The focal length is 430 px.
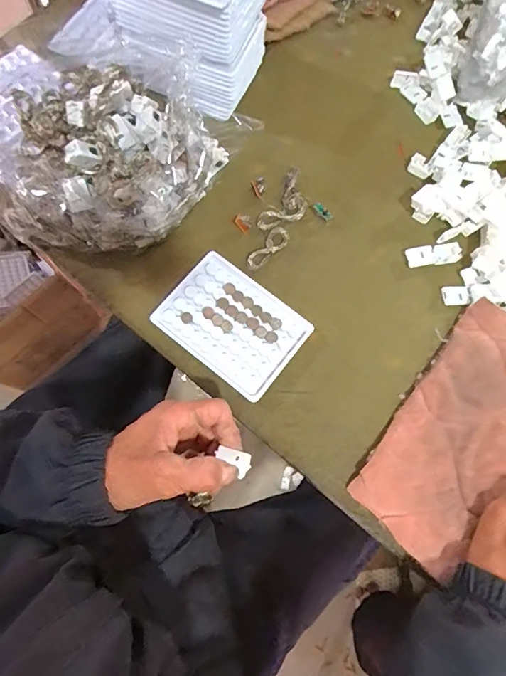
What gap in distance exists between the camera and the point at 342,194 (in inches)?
18.85

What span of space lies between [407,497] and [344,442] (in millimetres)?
69

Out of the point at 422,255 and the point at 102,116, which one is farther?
the point at 422,255

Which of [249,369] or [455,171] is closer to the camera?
[249,369]

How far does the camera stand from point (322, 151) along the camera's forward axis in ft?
1.625

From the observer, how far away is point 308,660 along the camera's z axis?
38.64 inches

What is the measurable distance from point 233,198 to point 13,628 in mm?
393

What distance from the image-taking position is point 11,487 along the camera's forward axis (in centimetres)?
28.2

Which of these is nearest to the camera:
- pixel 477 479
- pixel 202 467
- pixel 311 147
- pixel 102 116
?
pixel 202 467

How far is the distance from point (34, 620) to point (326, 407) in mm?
274

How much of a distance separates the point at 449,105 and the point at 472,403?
345mm

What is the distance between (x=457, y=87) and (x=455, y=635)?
1.793 feet

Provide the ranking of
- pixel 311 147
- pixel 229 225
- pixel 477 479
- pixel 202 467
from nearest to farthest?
pixel 202 467 → pixel 477 479 → pixel 229 225 → pixel 311 147

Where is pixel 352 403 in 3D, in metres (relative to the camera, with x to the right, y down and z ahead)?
(0.094, 0.062, 0.413)

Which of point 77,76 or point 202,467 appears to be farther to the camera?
point 77,76

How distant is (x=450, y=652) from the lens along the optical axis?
0.977ft

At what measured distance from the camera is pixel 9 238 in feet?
3.936

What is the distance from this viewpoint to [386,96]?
52.6 centimetres

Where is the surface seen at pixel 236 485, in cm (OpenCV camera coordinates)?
(-4.1, 36.6, 107.4)

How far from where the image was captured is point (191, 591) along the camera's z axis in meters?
0.406

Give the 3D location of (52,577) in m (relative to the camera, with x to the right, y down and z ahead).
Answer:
(-0.118, 0.141, 0.255)

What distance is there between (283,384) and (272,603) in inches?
10.84

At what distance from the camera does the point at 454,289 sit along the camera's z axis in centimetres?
44.4
